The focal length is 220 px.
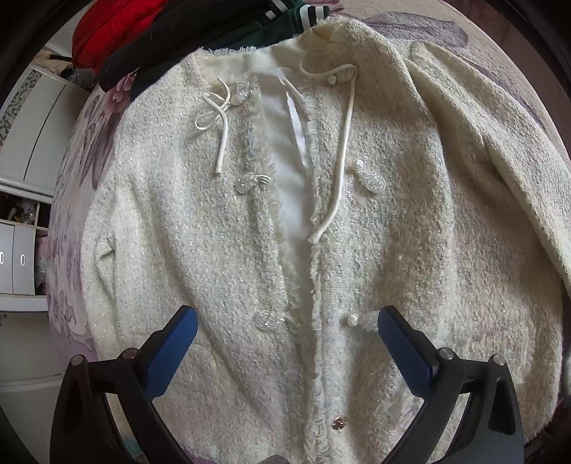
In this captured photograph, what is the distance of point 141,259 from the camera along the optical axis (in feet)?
0.708

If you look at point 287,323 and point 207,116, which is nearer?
point 287,323

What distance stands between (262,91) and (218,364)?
28.5cm

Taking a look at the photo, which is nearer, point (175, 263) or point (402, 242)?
point (402, 242)

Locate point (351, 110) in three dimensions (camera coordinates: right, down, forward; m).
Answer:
(0.061, -0.121, 0.173)

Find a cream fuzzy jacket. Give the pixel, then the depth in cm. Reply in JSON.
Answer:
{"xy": [385, 221], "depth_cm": 15.8}

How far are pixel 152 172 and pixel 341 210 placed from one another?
21.7 centimetres

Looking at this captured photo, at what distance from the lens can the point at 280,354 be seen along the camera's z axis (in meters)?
0.162

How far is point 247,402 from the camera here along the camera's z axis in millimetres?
161

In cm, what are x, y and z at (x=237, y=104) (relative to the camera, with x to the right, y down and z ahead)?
(-5.5, -15.2, 20.9)

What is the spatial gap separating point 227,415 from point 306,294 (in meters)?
0.156

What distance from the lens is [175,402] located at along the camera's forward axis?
0.603 feet

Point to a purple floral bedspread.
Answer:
(82, 167)

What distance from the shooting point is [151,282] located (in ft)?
0.694

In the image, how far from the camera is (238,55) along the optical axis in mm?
204

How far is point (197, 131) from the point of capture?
0.214 meters

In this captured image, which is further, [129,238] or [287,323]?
[129,238]

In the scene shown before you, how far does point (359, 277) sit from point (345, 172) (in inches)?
3.32

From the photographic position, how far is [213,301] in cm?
18.4
